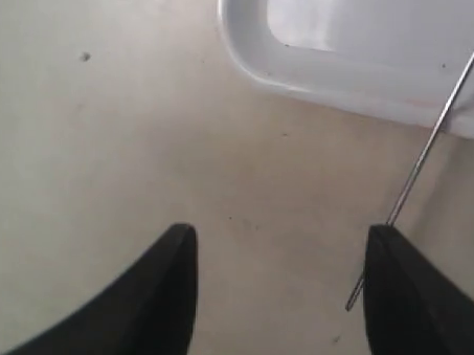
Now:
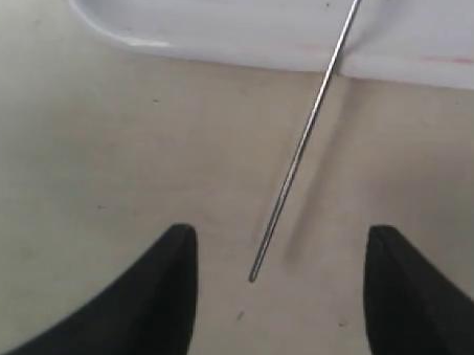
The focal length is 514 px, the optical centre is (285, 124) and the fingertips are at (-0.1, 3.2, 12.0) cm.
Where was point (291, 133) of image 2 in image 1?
[397, 180]
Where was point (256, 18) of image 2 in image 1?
[378, 73]
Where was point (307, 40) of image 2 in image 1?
[420, 97]
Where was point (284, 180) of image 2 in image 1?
[386, 220]
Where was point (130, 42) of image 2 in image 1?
[269, 85]
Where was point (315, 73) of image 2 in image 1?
[424, 128]
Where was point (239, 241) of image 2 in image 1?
[342, 271]
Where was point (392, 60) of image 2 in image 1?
out of view
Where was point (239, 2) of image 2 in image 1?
[365, 58]
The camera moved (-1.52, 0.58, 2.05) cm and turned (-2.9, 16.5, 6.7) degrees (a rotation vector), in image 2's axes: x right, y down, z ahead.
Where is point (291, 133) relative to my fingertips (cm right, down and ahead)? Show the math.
Same point in image 1: (397, 180)
Lens distortion: small
With the camera's turn undone = (397, 180) rotated by (2.9, -16.5, -6.7) degrees = (251, 148)
Shift in x = 251 - 291 = -40 px
Pixels from centre = 251 - 285 = -34 px
Depth = (focal length · move right - pixels from centre · move ahead) / shift = (514 · (-1.52) - (-34) · 2.05) / (-40) = (-781.28 - (-69.7)) / (-40) = -711.58 / (-40) = 17.8 cm
Right of the camera = (x - centre x) · depth / focal length = (291 - 285) · 17.8 / 514 = 0.2 cm
Down from the camera = (y - centre y) · depth / focal length = (133 - 124) · 17.8 / 514 = 0.3 cm
From the fingertips = (right, down, depth) - fingertips = (0.2, 0.3, 17.8) - (-0.1, 3.2, 12.0) = (0.3, -2.9, 5.8) cm
If I closed now, would that point be between the fingertips? no
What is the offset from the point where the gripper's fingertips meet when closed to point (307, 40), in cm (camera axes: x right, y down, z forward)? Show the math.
Same point in image 1: (420, 97)
Lens distortion: small
With the camera's turn undone = (420, 97) rotated by (2.9, -16.5, -6.7) degrees = (264, 65)
Shift in x = 264 - 307 = -43 px
Pixels from centre = 264 - 285 = -21 px
Depth = (focal length · move right - pixels from centre · move ahead) / shift = (514 · (-1.52) - (-21) · 2.05) / (-43) = (-781.28 - (-43.05)) / (-43) = -738.23 / (-43) = 17.2 cm
Right of the camera = (x - centre x) · depth / focal length = (307 - 285) · 17.2 / 514 = 0.7 cm
Down from the camera = (y - centre y) · depth / focal length = (40 - 124) · 17.2 / 514 = -2.8 cm
From the fingertips = (right, down, depth) - fingertips = (0.7, -2.8, 17.2) - (-0.1, 3.2, 12.0) = (0.8, -6.0, 5.2) cm
If I closed now, would that point be between the fingertips? no
